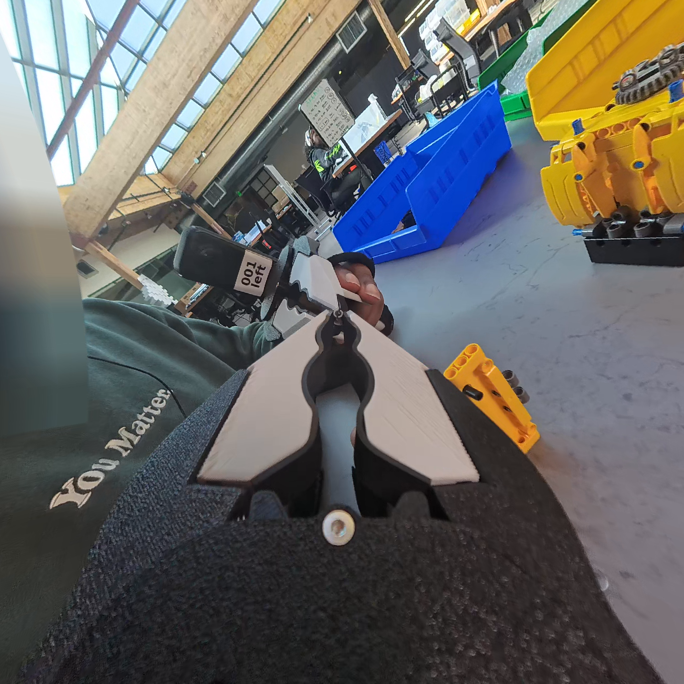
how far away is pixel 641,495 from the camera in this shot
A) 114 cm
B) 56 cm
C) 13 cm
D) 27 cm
C
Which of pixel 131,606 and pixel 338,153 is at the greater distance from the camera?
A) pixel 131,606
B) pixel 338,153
B
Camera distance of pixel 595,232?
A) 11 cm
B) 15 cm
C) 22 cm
C
